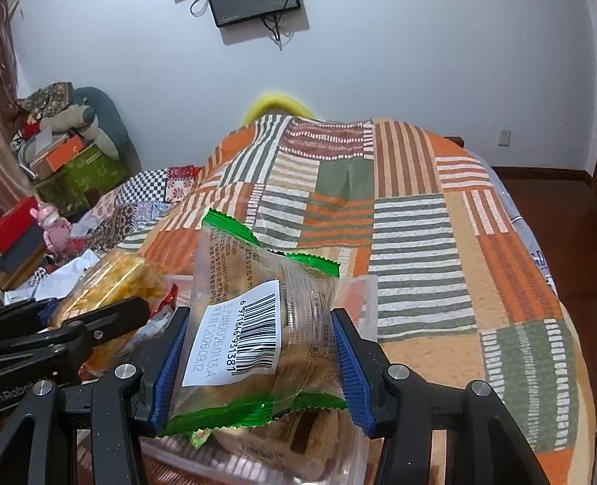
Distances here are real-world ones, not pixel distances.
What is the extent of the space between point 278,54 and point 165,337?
142.1 cm

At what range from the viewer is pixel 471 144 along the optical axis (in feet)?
4.448

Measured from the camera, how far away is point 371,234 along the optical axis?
1.425ft

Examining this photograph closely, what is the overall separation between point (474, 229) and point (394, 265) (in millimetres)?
141

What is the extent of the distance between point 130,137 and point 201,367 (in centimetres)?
183.8

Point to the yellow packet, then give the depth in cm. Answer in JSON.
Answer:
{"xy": [116, 290], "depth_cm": 14.3}

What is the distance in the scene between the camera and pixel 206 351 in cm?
8.7

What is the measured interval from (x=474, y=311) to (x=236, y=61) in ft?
4.648

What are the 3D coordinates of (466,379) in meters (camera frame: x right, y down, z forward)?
(0.137, 0.106, 0.187)

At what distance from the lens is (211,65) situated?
1.220 metres

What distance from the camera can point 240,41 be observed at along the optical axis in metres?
1.136

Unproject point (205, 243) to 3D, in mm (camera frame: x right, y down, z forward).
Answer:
(-38, 0, 116)

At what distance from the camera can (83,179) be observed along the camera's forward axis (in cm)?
120.8

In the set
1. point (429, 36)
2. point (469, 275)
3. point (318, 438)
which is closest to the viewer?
point (318, 438)

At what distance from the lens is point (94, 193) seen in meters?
1.065

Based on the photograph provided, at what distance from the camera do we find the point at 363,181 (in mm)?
525

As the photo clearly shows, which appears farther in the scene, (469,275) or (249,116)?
(249,116)

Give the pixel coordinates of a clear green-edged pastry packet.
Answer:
(263,323)

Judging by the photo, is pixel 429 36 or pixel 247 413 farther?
pixel 429 36
